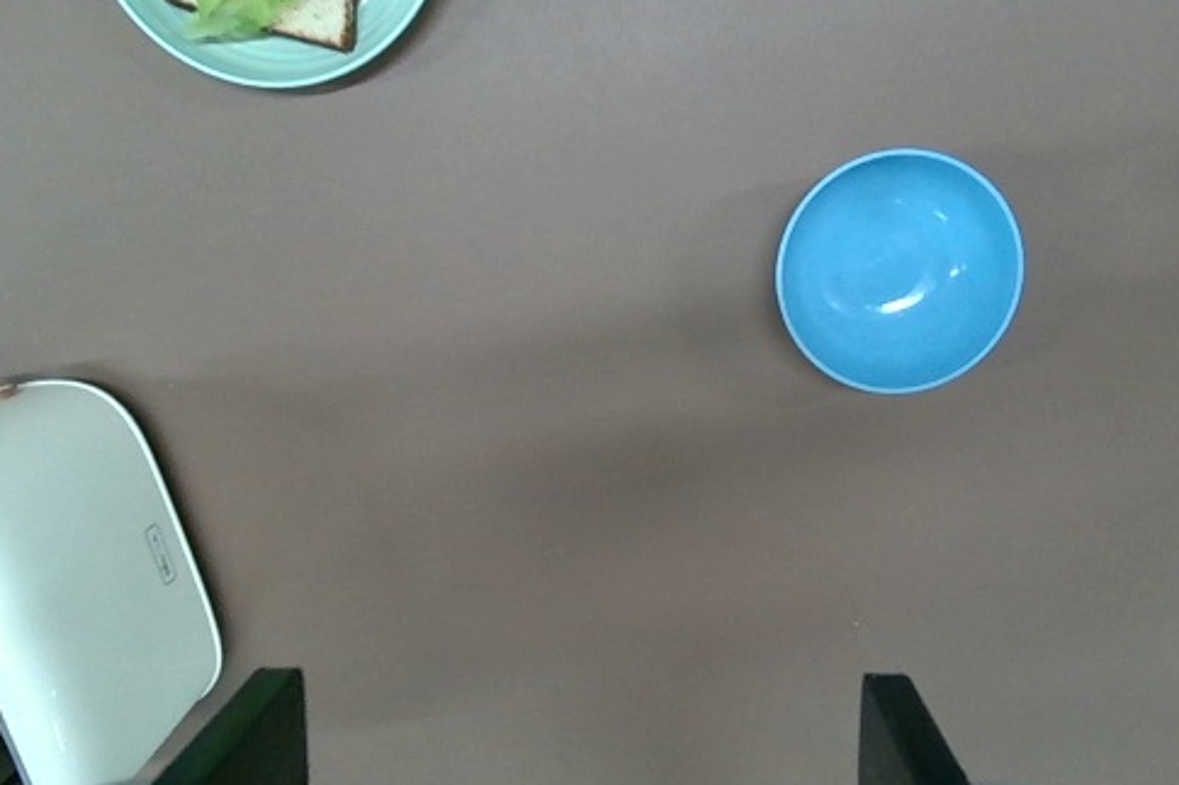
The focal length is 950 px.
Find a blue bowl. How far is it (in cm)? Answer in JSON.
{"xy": [900, 253], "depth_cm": 54.8}
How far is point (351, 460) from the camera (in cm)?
59.6
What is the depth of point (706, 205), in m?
0.554
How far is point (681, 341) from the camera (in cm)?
57.3
